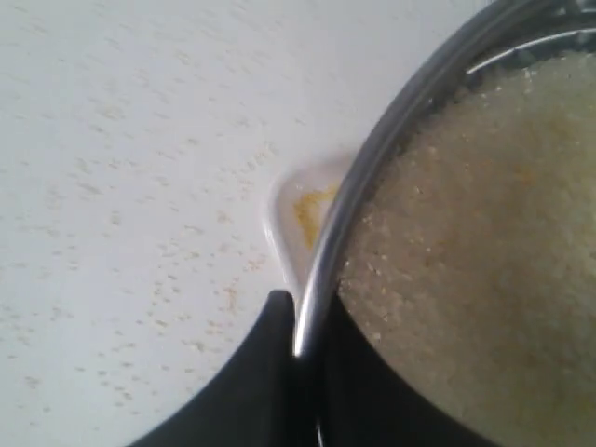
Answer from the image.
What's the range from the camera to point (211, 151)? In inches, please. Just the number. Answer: 9.6
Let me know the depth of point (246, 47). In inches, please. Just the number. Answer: 10.1
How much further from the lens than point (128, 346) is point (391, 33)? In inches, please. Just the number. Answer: 1.8
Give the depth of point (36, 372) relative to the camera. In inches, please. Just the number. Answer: 8.5
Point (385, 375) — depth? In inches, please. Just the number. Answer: 3.1
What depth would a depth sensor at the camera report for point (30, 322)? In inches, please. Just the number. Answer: 8.7
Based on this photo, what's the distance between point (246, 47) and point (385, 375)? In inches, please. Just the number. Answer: 8.5
